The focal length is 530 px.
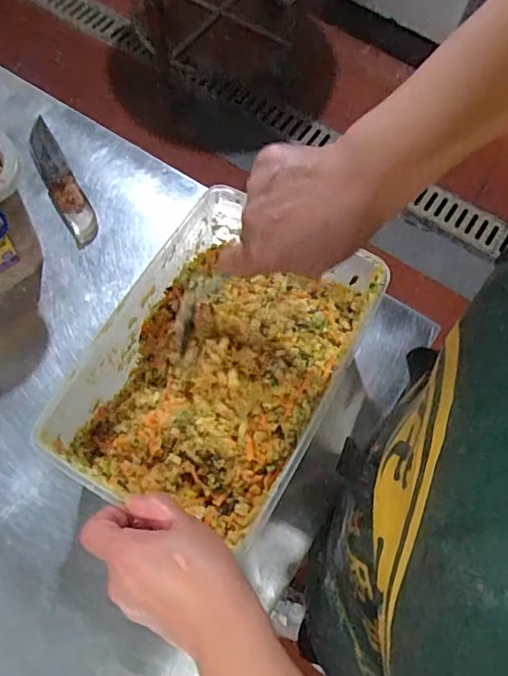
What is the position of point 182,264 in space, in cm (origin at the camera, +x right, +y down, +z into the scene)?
(-7.0, -7.2, 51.5)

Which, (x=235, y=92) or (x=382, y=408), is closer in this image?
(x=382, y=408)

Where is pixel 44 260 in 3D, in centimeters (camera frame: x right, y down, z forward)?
(-24.2, -9.0, 60.6)

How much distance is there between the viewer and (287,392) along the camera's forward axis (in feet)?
1.424

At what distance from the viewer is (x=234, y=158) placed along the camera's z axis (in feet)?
5.693

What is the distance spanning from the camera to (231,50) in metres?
1.694

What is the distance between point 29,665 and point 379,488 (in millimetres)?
371

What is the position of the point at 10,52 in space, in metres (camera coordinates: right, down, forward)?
(-0.739, -0.867, 1.597)

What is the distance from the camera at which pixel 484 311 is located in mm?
215

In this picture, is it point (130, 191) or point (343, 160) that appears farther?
point (130, 191)

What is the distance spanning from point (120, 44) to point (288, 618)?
1782 millimetres

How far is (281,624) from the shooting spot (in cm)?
105.8

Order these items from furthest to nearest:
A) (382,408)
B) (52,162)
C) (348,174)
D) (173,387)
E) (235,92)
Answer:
(235,92) > (52,162) > (382,408) > (173,387) > (348,174)

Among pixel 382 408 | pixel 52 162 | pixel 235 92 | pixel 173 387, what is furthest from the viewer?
pixel 235 92

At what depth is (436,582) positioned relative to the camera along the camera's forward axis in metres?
0.182

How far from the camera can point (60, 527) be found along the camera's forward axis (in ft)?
1.624

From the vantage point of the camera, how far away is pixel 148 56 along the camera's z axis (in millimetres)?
1682

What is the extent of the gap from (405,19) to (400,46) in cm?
7.9

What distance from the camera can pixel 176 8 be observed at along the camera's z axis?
61.16 inches

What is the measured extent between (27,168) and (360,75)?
1504 mm

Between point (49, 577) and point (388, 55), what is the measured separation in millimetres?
1839

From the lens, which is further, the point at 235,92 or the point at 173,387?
the point at 235,92

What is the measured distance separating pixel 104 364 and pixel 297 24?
5.455 ft
